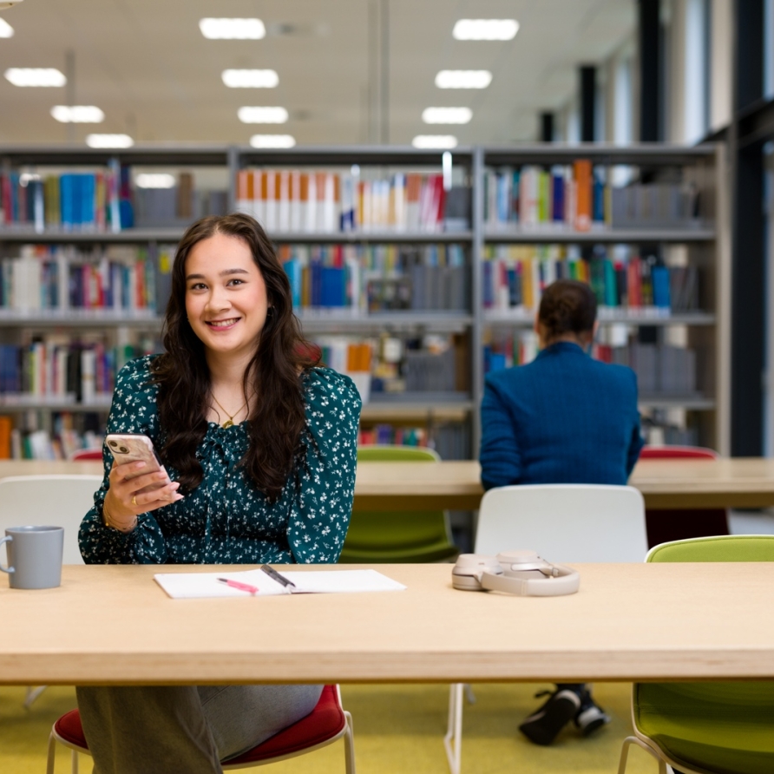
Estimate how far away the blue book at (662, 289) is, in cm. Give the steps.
Edge pixels: (660, 264), (661, 308)
Real size ≈ 21.7 cm
Size in the image = sqrt((661 - 660)^2 + (308 - 264)^2) = 44 px
Focal length ≈ 1050 px
Distance from the camera = focal length * real size / size in the image = 1050 * 21.7 / 44 = 517.8 cm
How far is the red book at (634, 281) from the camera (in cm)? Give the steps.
Edge pixels: (634, 256), (635, 307)
Real size ≈ 25.3 cm
Size in the image = sqrt((635 - 634)^2 + (307 - 256)^2) = 51 px
Distance from the camera = focal length * real size / size in the image = 1050 * 25.3 / 51 = 520.9 cm
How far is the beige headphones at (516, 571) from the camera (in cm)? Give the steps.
Edge pixels: (451, 573), (578, 573)
Real size ≈ 19.1 cm
Size in the image = 578 - 451 = 127 px
Distance from the camera = focal length * real size / size in the image = 1050 * 19.1 / 127 = 157.9 cm
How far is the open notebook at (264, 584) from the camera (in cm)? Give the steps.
Edge pixels: (159, 584), (386, 576)
Real size ≈ 34.3 cm
Size in the image = sqrt((386 - 159)^2 + (584 - 576)^2) = 227 px
Distance from the camera = focal length * real size / size in the image = 1050 * 34.3 / 227 = 158.7 cm
